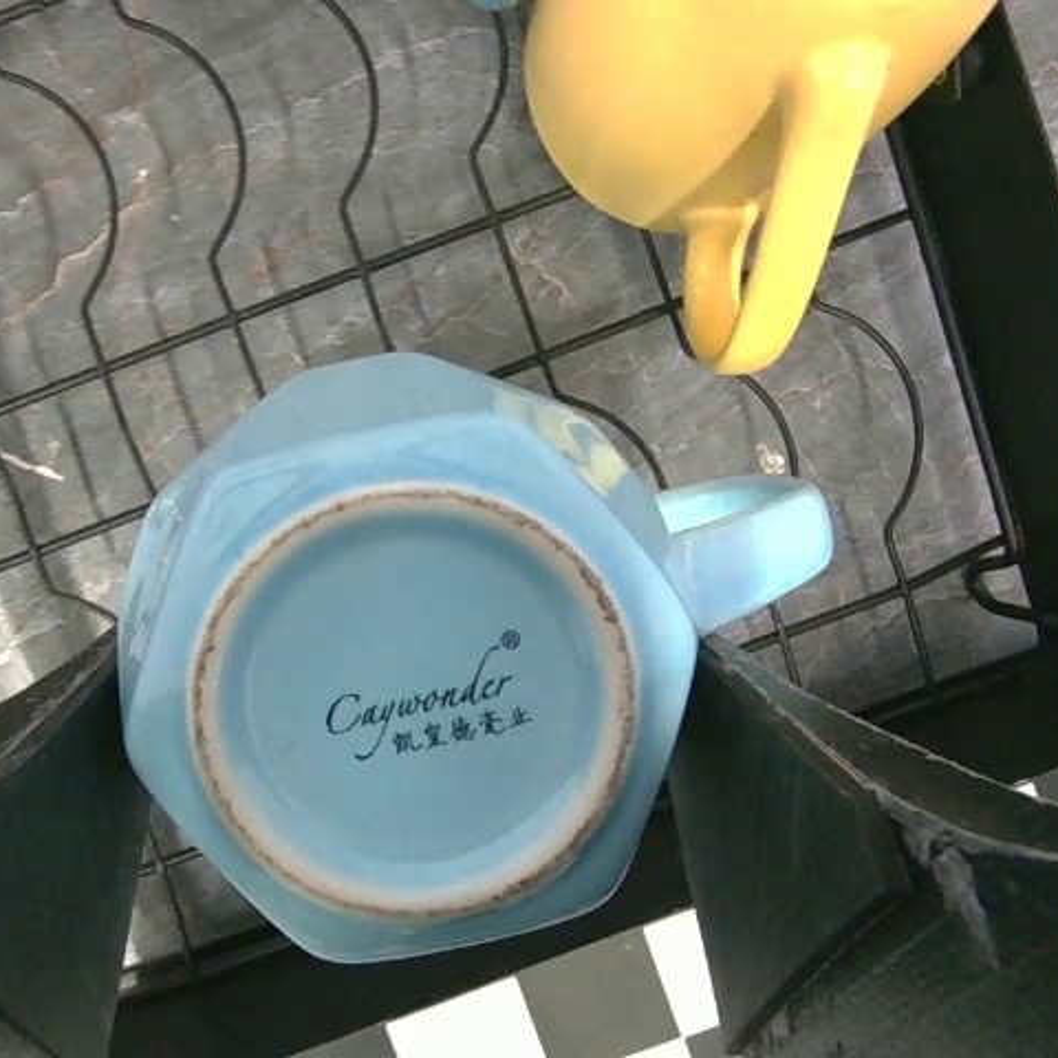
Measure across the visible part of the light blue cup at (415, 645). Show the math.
Real span ≈ 6.6 cm
Endpoints: (251, 900), (569, 410)
Apparent span = √((569 - 251)² + (900 - 410)²) = 584 px
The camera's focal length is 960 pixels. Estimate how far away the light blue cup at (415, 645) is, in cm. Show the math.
Depth = focal length × real span / apparent span = 960 × 6.6 / 584 = 10.8 cm
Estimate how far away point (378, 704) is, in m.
0.102
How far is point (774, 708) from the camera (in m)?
0.102
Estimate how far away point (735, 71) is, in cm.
15.9
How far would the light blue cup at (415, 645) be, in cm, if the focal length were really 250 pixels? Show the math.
Depth = focal length × real span / apparent span = 250 × 6.6 / 584 = 2.8 cm
